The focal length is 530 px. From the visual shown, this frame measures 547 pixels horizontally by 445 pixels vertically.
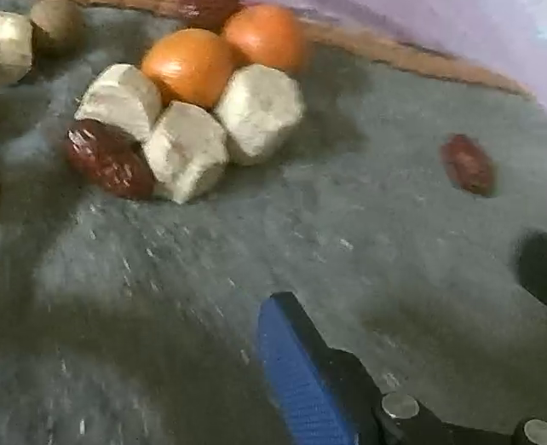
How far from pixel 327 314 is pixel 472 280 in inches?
3.23

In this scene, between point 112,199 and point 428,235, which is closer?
point 112,199

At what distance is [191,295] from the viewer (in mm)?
157

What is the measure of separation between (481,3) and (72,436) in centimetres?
46.6

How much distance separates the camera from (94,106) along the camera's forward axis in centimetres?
15.9

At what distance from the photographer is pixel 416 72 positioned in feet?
0.915

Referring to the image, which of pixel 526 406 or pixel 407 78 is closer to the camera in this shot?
pixel 526 406

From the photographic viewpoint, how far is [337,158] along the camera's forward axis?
21.8cm

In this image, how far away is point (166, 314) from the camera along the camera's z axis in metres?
0.149

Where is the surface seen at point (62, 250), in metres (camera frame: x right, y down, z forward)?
(-0.061, 0.009, 0.145)

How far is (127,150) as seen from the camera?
16.1 cm

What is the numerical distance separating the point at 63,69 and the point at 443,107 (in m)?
0.200

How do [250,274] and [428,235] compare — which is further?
[428,235]

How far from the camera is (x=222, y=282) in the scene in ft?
0.539

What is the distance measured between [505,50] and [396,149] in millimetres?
230

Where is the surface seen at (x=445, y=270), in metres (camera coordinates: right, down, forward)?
(0.074, 0.021, 0.215)

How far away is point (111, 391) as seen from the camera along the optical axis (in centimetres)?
13.0

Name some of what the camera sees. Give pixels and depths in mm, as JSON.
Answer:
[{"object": "grey mat", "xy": [327, 228], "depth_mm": 196}]
